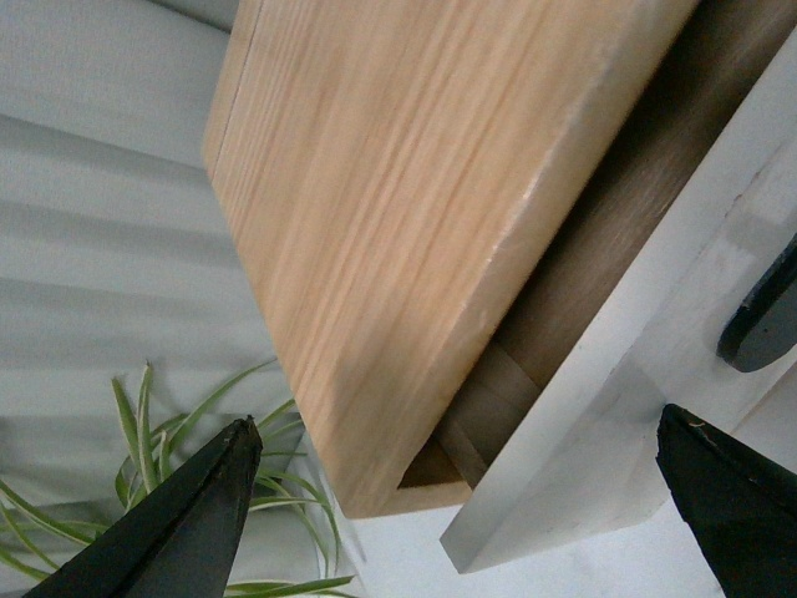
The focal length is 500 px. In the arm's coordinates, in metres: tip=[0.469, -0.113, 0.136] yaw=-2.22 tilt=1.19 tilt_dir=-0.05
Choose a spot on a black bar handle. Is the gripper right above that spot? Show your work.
Black bar handle: pixel (762, 318)
Spot straight below the gripper: (442, 410)
Offset right in the picture ≈ 0.047 m
Offset up in the picture ≈ 0.016 m
Picture right, in the arm's axes = (cos(yaw), sin(yaw)) = (cos(-2.22), sin(-2.22)) = (-0.605, -0.797)
Picture up, in the arm's axes = (-sin(yaw), cos(yaw)) = (0.797, -0.605)
Move = offset right * picture right + offset up * picture up = 0.047 * (-0.605, -0.797) + 0.016 * (0.797, -0.605) = (-0.016, -0.047) m
Target = tip + move = (0.469, -0.113) + (-0.016, -0.047) = (0.453, -0.160) m
Distance to move = sqrt((-0.016)^2 + (-0.047)^2) = 0.050 m
Lined up (within 0.02 m)? 0.050 >= 0.02, so no
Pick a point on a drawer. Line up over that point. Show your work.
Drawer: pixel (598, 412)
Spot straight below the gripper: (442, 410)
Offset right in the picture ≈ 0.027 m
Offset up in the picture ≈ -0.002 m
Picture right, in the arm's axes = (cos(yaw), sin(yaw)) = (cos(-2.22), sin(-2.22)) = (-0.605, -0.797)
Picture up, in the arm's axes = (-sin(yaw), cos(yaw)) = (0.797, -0.605)
Move = offset right * picture right + offset up * picture up = 0.027 * (-0.605, -0.797) + (-0.002) * (0.797, -0.605) = (-0.018, -0.020) m
Target = tip + move = (0.469, -0.113) + (-0.018, -0.020) = (0.451, -0.133) m
Distance to move = sqrt((-0.018)^2 + (-0.020)^2) = 0.027 m
Lined up before moving (within 0.02 m)? 0.027 >= 0.02, so no
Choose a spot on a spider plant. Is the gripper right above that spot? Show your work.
Spider plant: pixel (163, 436)
Spot straight below the gripper: (442, 410)
Offset right in the picture ≈ -0.434 m
Offset up in the picture ≈ 0.024 m, after correcting for the viewing angle (in raw pixels, the point is below the landing spot)
Picture right, in the arm's axes = (cos(yaw), sin(yaw)) = (cos(-2.22), sin(-2.22)) = (-0.605, -0.797)
Picture up, in the arm's axes = (-sin(yaw), cos(yaw)) = (0.797, -0.605)
Move = offset right * picture right + offset up * picture up = -0.434 * (-0.605, -0.797) + 0.024 * (0.797, -0.605) = (0.282, 0.331) m
Target = tip + move = (0.469, -0.113) + (0.282, 0.331) = (0.751, 0.218) m
Distance to move = sqrt(0.282^2 + 0.331^2) = 0.435 m
Lined up (within 0.02 m)? 0.435 >= 0.02, so no
